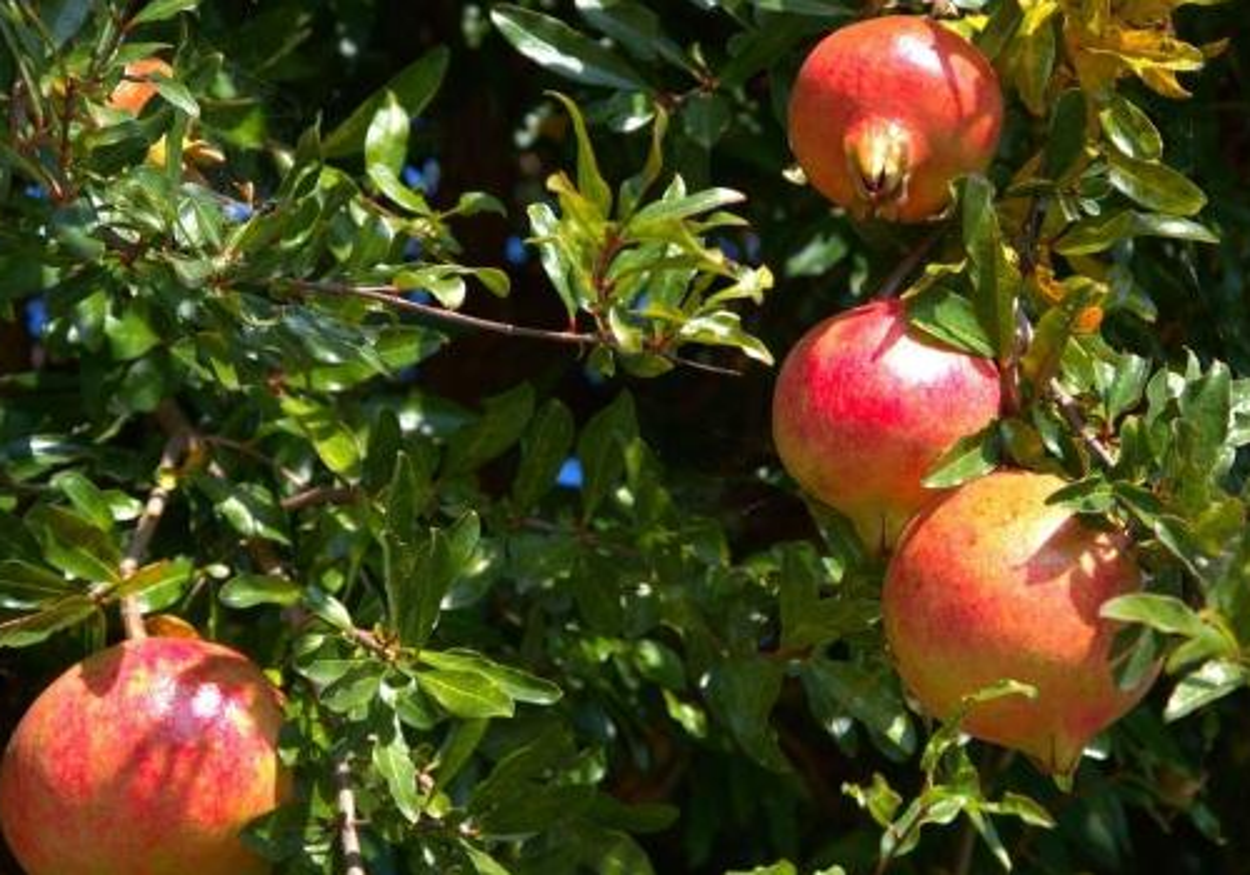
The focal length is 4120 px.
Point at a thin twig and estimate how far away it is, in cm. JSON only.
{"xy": [488, 326], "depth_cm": 139.4}
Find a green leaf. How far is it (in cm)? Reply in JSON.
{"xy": [988, 266], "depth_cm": 132.6}
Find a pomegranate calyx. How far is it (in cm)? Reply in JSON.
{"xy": [878, 168], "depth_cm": 135.2}
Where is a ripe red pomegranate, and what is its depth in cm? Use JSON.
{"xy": [1011, 616], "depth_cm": 123.7}
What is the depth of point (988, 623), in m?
1.237
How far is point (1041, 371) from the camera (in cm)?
133.3
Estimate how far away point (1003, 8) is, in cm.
141.8
